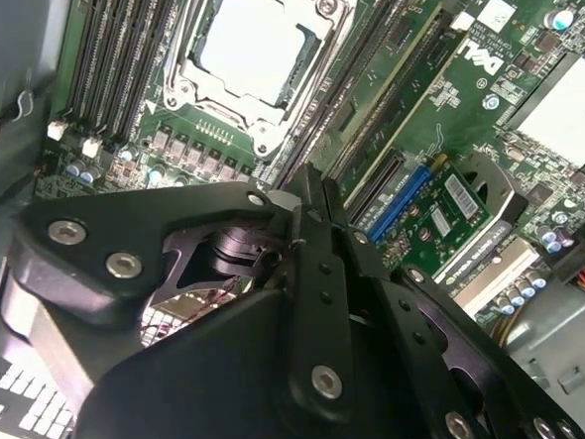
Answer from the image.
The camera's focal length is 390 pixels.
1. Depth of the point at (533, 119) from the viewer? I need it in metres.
0.195 metres or so.
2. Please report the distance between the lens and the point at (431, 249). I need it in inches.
I'd say 7.3 inches.
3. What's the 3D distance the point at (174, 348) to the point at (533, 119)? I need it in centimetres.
Just about 20.3 centimetres.
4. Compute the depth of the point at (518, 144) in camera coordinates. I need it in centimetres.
Depth: 21.5 centimetres.
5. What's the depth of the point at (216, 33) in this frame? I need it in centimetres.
Estimated at 18.8 centimetres.
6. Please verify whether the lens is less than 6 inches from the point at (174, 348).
yes
